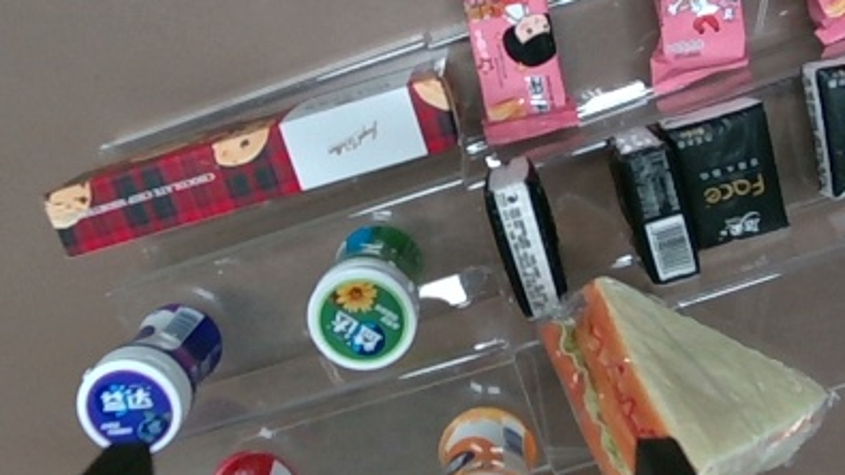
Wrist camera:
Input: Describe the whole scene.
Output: Packaged goods sit in rows on clear plastic shelving against a brownish-grey background. There is a long red and black plaid cookie box, pink snack packets, black packs of tissues, and several round containers with colourful labels. A wrapped sandwich lies at the lower right, and dark gripper tips show at the bottom edge.
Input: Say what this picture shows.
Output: It shows snacks, tissue packs, small round containers and a wrapped sandwich on a clear plastic display rack.
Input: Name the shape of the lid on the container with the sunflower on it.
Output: Round
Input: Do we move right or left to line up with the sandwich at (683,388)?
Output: right
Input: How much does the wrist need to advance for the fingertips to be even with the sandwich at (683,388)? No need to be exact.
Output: 20 centimeters
